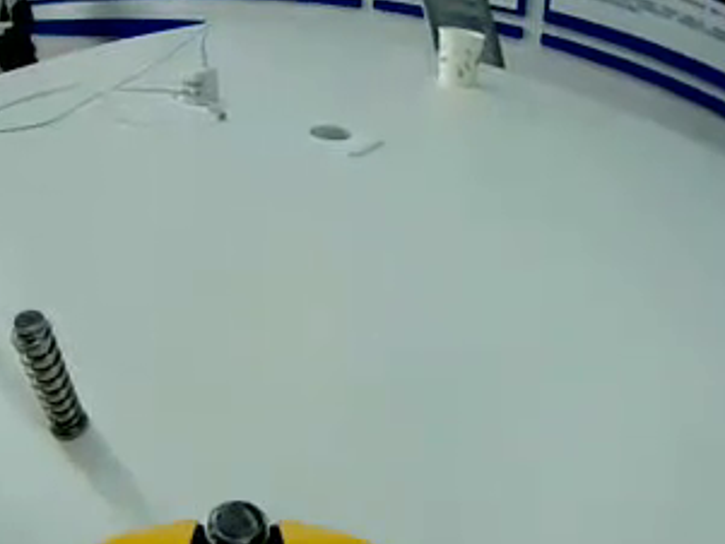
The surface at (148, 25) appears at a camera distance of 109.7 inches.
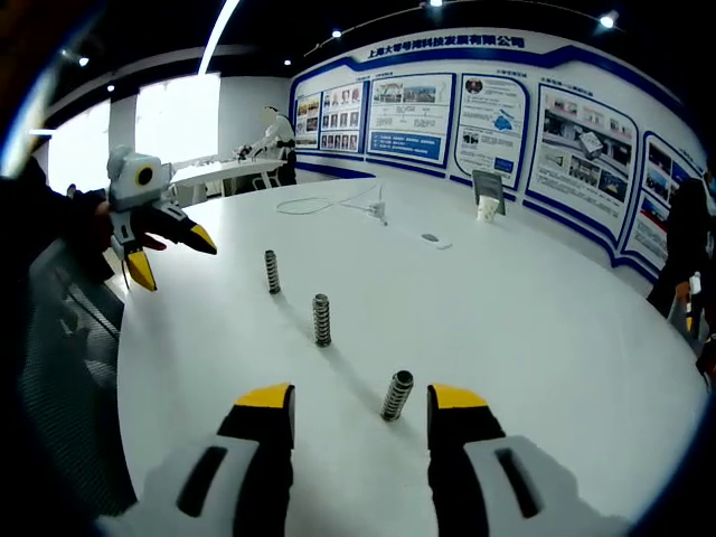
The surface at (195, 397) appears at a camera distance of 6.0 inches.
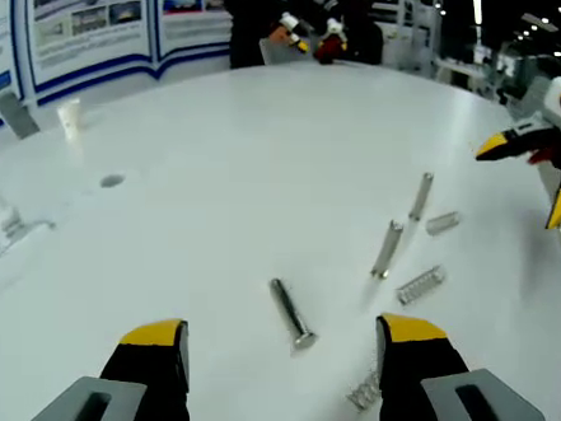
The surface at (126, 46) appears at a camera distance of 57.8 inches.
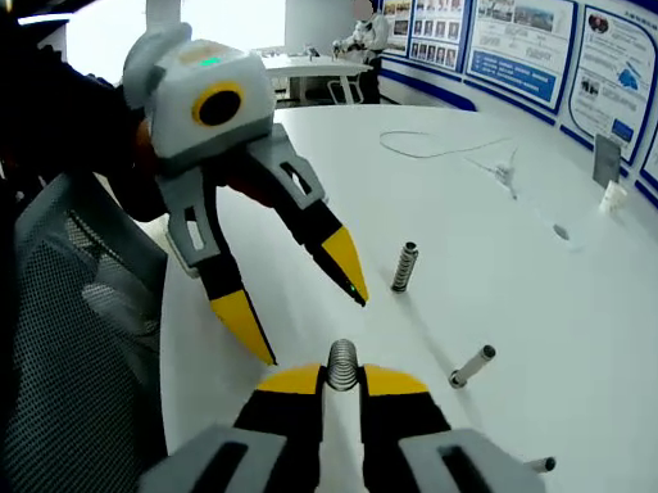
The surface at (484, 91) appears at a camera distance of 79.4 inches.
